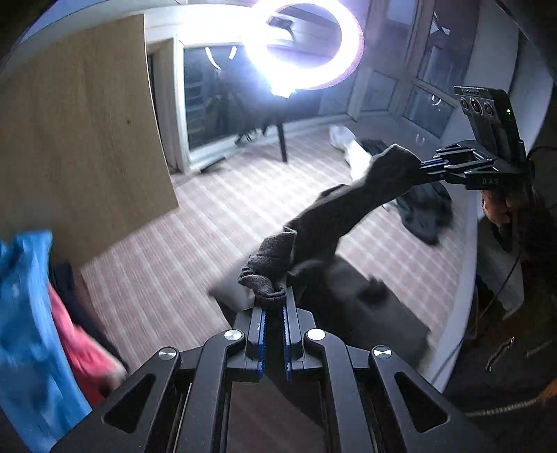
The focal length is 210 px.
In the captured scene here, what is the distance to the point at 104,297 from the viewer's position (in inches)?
10.60

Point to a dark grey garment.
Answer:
(334,216)

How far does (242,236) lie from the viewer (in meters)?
0.399

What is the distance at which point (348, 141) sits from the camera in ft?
1.936

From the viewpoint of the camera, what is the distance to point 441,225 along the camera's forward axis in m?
0.461

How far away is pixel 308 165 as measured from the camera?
546 millimetres

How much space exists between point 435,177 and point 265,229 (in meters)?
0.307

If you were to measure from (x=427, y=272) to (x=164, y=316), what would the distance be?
0.497m

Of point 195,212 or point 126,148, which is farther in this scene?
point 195,212

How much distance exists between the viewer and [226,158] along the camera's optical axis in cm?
53.9

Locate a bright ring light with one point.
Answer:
(306, 41)

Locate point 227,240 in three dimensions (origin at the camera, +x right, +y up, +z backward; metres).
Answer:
(-0.089, -0.009, -0.389)

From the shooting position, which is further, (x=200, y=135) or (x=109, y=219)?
(x=200, y=135)

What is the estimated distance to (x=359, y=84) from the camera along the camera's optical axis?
0.794 meters

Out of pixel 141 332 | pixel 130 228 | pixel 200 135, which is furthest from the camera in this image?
pixel 200 135

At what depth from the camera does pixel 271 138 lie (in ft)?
2.062

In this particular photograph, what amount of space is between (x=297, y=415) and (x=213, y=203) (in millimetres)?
421

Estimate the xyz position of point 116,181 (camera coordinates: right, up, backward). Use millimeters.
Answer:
(-301, 103, -312)

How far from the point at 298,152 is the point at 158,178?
394mm
